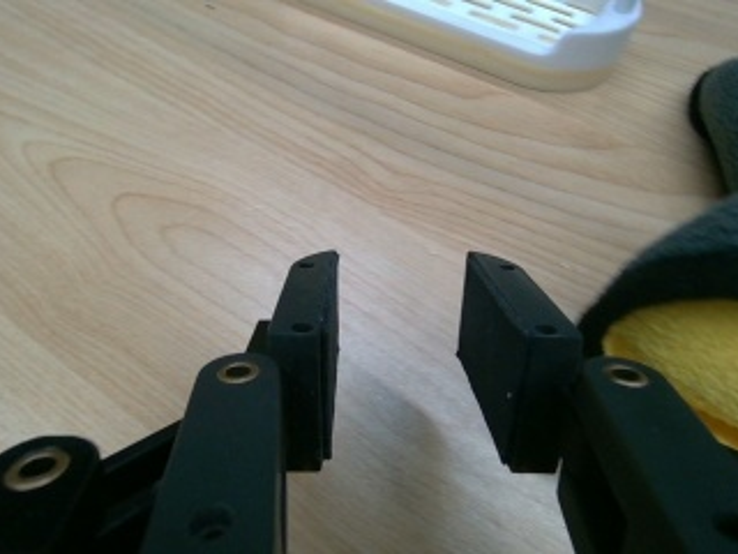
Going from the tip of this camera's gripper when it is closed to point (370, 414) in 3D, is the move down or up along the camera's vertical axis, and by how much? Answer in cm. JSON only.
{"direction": "down", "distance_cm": 2.7}

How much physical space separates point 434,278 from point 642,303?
58 millimetres

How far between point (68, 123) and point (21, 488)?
0.162 metres

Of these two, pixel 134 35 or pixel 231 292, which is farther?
pixel 134 35

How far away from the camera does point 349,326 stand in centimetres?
13.5

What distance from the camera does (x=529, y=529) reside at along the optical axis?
109mm

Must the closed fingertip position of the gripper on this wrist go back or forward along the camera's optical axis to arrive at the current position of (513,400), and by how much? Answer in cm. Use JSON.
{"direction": "back", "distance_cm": 3.6}

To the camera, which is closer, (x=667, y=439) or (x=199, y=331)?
(x=667, y=439)

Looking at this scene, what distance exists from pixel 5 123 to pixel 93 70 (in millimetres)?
40

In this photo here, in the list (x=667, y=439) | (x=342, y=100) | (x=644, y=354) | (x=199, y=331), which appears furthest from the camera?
(x=342, y=100)

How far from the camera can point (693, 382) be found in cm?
9.9

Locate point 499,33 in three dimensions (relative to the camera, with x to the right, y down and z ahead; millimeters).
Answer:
(52, -97, 200)

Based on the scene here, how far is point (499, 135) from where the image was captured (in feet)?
0.612

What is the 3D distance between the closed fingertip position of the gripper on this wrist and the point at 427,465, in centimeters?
3.8

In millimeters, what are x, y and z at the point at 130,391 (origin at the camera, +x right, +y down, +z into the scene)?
(-58, 28, 120)

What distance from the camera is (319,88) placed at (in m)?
0.197

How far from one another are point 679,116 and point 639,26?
7.2 cm

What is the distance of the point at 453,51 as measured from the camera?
0.694 ft

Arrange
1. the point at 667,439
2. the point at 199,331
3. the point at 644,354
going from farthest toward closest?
the point at 199,331 > the point at 644,354 > the point at 667,439

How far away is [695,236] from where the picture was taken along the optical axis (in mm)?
94

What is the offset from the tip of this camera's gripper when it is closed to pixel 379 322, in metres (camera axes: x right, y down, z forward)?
(-0.004, 0.006, 0.024)

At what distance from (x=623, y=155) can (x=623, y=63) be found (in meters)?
0.066

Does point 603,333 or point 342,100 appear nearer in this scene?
point 603,333

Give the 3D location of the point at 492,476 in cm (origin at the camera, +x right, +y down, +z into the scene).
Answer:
(2.8, 4.6, 11.5)

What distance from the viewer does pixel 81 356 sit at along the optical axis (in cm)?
12.5

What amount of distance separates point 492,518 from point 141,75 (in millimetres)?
197

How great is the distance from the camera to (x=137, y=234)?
14.9 cm
